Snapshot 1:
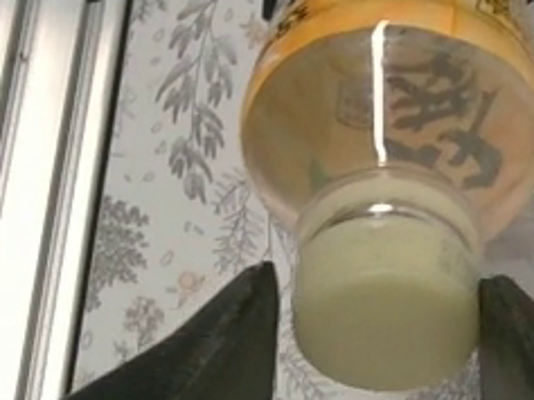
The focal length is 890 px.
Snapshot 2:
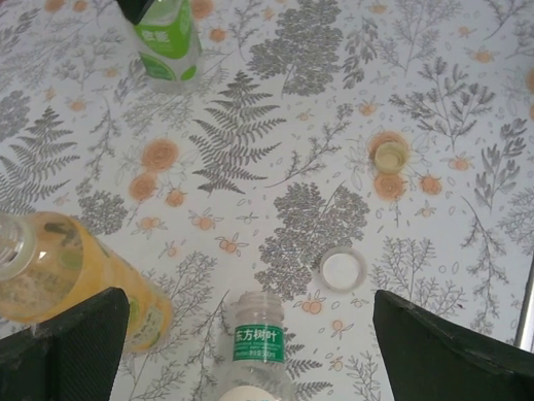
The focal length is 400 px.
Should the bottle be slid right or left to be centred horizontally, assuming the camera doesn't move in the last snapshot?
Right
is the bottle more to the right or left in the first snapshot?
Right
